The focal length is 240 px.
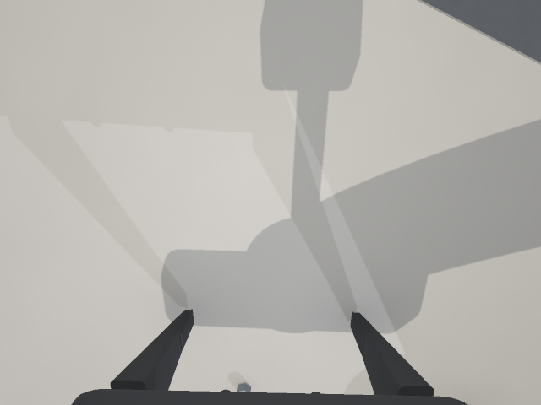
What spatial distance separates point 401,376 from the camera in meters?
0.100

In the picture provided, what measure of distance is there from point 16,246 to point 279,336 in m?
0.173

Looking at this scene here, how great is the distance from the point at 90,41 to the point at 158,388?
16.5 centimetres

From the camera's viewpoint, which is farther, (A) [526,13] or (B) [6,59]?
(A) [526,13]

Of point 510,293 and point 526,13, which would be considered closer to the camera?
point 510,293

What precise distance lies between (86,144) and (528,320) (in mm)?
277

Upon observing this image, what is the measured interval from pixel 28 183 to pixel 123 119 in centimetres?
7.0

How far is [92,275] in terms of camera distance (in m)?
0.151

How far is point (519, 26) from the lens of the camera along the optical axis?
31.01 inches

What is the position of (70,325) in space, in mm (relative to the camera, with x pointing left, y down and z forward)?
(135, 83, 163)

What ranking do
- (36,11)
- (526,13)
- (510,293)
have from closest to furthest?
(36,11) < (510,293) < (526,13)

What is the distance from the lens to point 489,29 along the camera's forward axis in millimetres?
794

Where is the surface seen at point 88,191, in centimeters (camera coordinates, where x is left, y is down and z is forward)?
(10.3, -0.6, 13.6)

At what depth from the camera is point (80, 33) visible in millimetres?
115

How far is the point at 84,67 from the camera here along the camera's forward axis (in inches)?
4.67

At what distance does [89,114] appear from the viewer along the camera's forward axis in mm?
125

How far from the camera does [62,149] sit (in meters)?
0.130
